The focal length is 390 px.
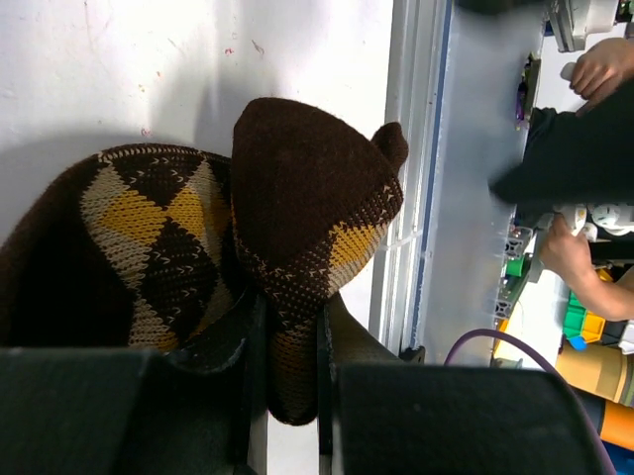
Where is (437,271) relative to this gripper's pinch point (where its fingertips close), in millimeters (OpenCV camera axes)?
(121, 12, 218)

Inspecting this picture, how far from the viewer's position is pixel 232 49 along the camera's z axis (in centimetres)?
13.2

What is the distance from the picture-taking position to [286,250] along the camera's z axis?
0.361ft

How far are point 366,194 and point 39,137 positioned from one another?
83mm

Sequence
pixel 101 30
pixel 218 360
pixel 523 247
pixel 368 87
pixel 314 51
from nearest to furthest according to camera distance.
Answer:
pixel 218 360 → pixel 101 30 → pixel 314 51 → pixel 368 87 → pixel 523 247

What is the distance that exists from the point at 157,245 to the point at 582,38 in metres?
0.952

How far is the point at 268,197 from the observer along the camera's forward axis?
0.357 ft

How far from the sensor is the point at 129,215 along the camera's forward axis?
9.8 cm

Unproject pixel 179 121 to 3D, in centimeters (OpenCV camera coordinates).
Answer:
(-4.2, -3.7, 12.0)

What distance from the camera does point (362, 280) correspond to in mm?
248

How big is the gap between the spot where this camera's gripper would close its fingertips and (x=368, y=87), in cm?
12.2

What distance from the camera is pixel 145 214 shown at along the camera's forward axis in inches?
3.95

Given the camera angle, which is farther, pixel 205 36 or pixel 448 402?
pixel 205 36

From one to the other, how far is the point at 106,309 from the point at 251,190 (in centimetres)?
4.8

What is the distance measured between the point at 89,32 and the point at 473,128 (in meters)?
0.363

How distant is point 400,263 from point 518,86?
1.299 ft

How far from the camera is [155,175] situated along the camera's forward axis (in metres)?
0.103

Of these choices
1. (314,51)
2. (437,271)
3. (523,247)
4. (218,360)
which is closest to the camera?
(218,360)

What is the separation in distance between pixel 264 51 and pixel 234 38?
0.049ft

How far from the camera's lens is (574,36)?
0.749 m

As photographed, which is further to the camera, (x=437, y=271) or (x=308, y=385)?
(x=437, y=271)

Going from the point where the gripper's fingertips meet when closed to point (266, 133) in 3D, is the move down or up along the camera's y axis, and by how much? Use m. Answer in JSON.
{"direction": "up", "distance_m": 0.048}

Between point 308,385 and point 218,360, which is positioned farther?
point 308,385

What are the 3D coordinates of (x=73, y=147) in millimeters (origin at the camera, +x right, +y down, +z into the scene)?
(-61, -23, 97)

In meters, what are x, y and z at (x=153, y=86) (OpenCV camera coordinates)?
(-0.047, -0.044, 0.111)

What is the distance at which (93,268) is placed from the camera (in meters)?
0.093

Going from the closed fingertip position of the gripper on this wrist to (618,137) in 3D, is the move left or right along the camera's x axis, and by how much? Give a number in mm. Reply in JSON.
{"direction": "right", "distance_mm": 97}
